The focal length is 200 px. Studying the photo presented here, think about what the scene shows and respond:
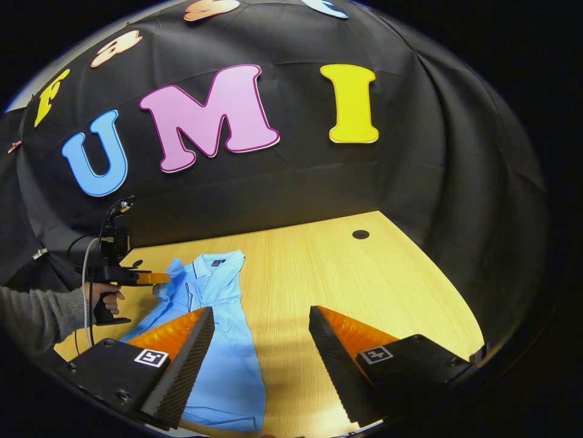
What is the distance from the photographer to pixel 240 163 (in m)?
0.542

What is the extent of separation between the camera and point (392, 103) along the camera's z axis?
0.451 metres

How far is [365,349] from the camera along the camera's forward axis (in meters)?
0.079

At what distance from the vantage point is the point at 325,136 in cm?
52.1

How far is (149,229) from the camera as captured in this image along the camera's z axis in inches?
24.95

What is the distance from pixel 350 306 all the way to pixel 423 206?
0.617m

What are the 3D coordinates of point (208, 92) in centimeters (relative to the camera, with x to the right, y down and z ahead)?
(-20.7, -40.3, 39.3)

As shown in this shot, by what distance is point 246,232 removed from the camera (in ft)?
2.311

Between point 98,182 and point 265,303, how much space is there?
76.1cm

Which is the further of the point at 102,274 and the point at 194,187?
the point at 194,187

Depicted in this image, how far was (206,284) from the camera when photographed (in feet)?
1.513

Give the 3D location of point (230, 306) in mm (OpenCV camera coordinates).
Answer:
(-130, 225, 380)

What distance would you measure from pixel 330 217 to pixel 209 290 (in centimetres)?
48.7

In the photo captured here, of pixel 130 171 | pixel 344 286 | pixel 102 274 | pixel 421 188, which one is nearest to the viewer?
pixel 102 274

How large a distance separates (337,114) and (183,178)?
526 mm

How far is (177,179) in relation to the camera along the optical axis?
53.5 cm

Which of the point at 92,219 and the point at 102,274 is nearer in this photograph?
the point at 102,274

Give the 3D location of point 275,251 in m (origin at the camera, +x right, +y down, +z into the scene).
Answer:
(-0.047, 0.111, 0.578)

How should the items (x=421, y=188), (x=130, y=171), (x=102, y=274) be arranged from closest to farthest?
(x=102, y=274) < (x=130, y=171) < (x=421, y=188)

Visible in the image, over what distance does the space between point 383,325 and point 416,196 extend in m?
0.598

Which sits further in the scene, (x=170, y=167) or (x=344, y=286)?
(x=170, y=167)

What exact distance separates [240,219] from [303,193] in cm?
24.3

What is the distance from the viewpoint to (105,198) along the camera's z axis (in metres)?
0.487
